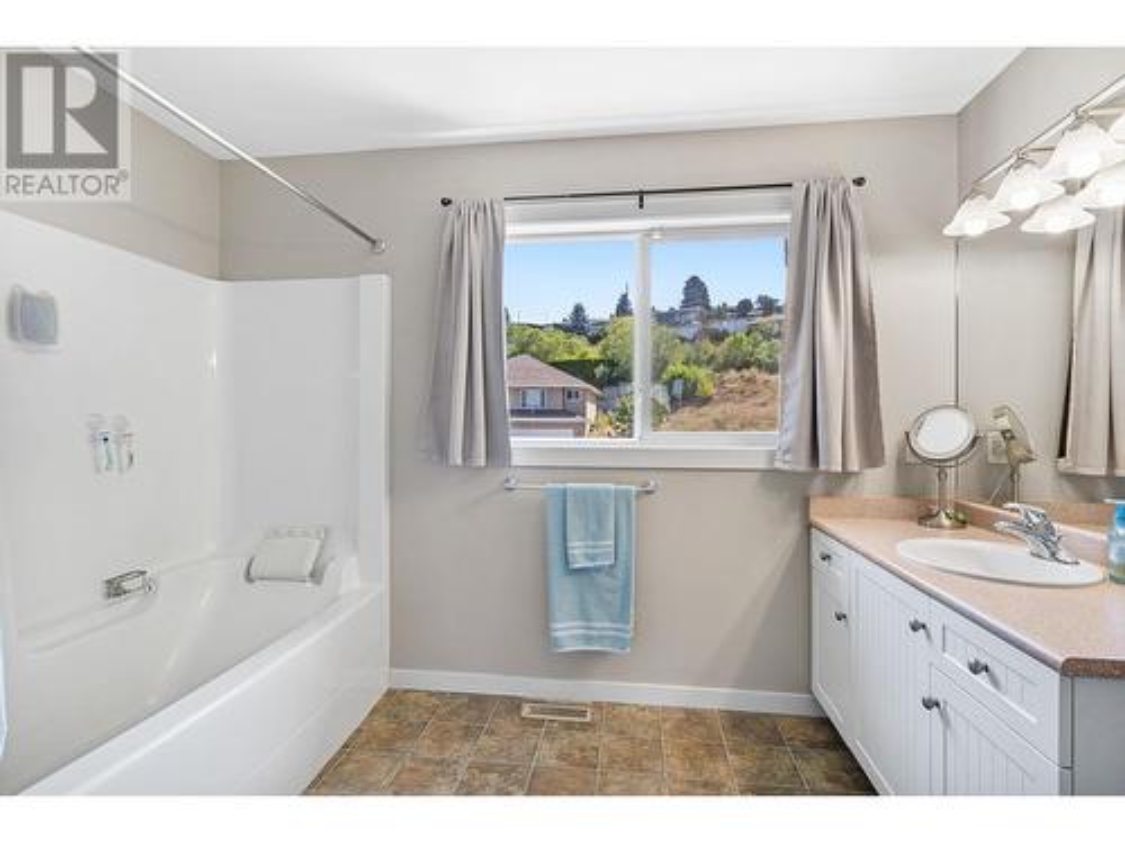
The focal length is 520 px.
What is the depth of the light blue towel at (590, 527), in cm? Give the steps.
Opposite edges: (590, 484), (590, 569)
Actual size ≈ 34.4 cm
Apparent size = 569 − 484 = 85 px
Distance from the camera = focal length × actual size ÷ apparent size = 520 × 34.4 ÷ 85 = 210.4 cm
